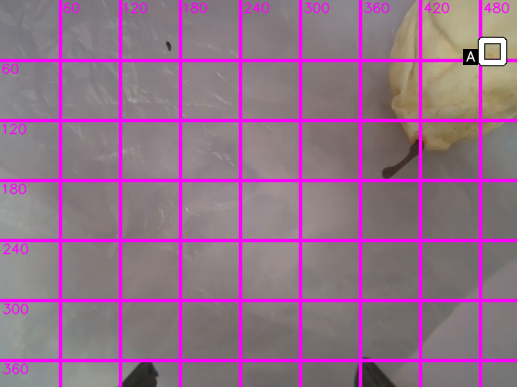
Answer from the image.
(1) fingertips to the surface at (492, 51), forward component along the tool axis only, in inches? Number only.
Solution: 1.9
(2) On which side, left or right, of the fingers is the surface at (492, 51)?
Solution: right
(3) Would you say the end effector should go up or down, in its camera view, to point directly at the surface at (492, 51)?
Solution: up
